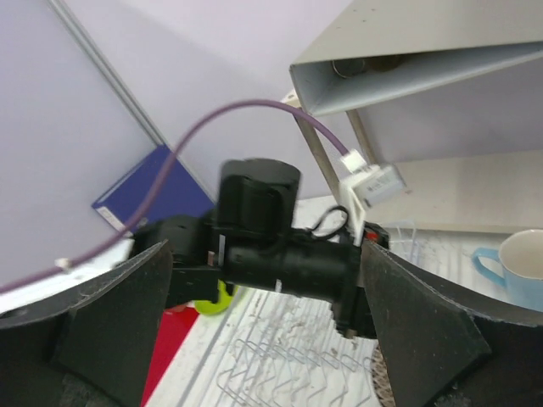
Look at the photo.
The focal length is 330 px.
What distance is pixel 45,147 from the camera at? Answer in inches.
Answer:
Around 31.4 in
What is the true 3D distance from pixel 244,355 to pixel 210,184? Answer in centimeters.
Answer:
Around 60.8 cm
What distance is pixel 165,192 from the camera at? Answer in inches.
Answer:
Around 38.8 in
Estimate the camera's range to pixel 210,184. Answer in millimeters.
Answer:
Around 1109 mm
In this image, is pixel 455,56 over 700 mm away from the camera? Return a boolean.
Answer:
False
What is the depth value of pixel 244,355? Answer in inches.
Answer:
Around 25.4 in
